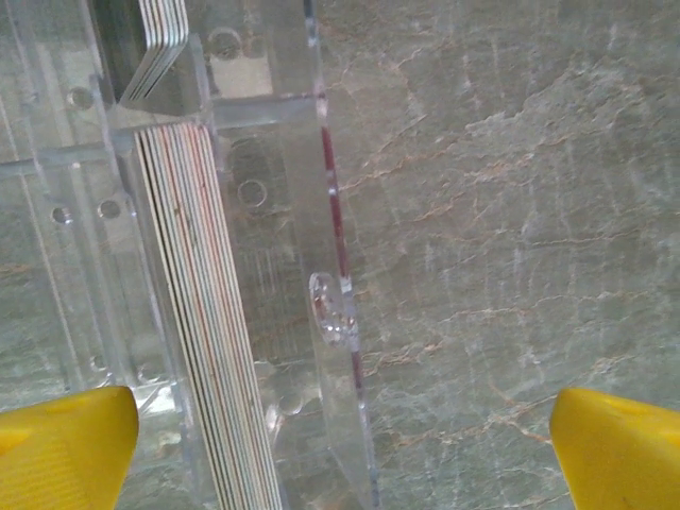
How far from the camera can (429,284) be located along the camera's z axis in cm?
19.9

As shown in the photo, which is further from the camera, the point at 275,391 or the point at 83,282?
the point at 275,391

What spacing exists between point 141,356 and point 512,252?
0.178 metres

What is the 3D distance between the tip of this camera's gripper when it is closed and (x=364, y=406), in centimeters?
11.7

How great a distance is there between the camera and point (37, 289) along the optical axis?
0.163 m

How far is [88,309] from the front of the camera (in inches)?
6.63

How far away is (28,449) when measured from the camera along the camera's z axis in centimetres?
6.4

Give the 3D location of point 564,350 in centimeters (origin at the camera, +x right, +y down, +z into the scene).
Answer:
(11.9, 5.3, 22.2)

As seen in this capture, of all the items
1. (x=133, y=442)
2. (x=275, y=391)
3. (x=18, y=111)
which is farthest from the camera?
(x=275, y=391)

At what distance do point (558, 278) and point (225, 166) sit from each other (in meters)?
0.172

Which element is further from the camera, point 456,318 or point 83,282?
point 456,318

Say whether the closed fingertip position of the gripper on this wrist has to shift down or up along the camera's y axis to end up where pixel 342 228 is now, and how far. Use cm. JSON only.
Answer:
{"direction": "up", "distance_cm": 4.5}

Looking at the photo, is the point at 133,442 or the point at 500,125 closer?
the point at 133,442

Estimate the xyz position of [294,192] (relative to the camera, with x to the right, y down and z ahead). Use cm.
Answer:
(-2.1, -2.5, 17.8)

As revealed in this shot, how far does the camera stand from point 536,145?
19.8 centimetres

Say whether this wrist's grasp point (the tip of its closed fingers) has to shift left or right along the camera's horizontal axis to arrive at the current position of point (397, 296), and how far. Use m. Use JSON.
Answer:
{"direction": "right", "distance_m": 0.025}

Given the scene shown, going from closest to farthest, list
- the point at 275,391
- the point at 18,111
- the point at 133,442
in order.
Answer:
the point at 133,442
the point at 18,111
the point at 275,391

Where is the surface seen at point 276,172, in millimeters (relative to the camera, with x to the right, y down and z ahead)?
(-28, -33, 175)

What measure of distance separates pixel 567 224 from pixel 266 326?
157 mm

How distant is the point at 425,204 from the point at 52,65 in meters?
0.157

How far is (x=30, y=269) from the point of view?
161 mm

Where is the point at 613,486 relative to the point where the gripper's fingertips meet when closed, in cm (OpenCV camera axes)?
(4.8, 0.7, -2.0)

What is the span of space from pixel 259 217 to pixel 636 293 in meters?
0.207

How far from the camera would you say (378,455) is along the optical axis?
0.209 m

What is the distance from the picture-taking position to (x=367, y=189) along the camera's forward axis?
18.4 cm

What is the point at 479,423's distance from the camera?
21.9 cm

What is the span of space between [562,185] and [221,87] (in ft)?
0.543
